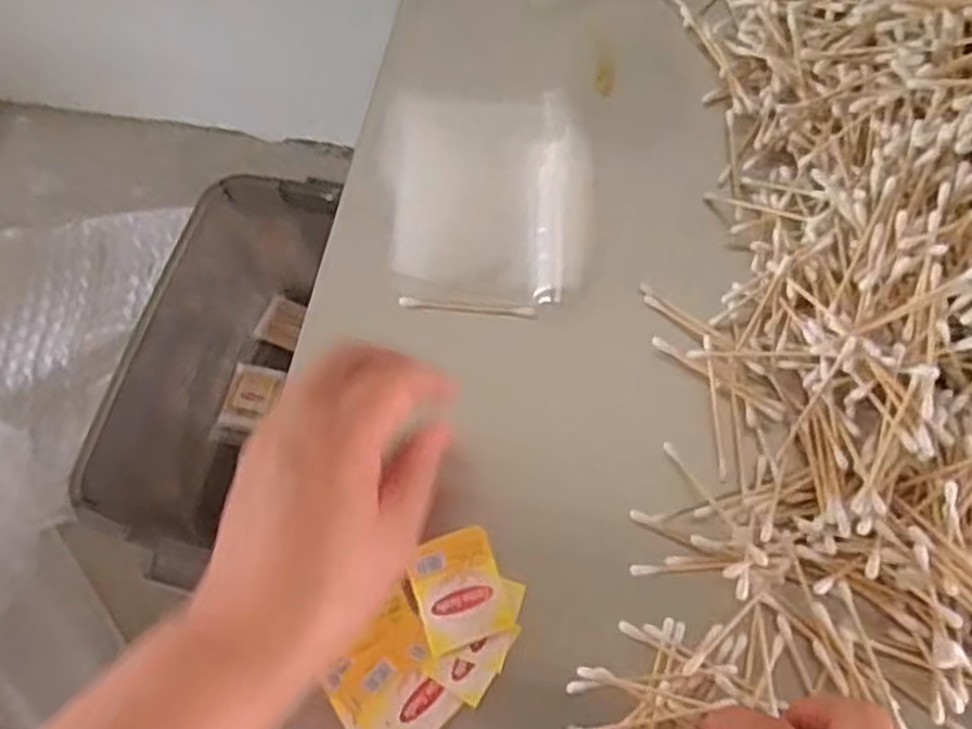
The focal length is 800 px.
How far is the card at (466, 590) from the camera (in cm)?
36.2
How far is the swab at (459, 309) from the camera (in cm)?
42.6
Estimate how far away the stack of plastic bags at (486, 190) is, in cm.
44.3
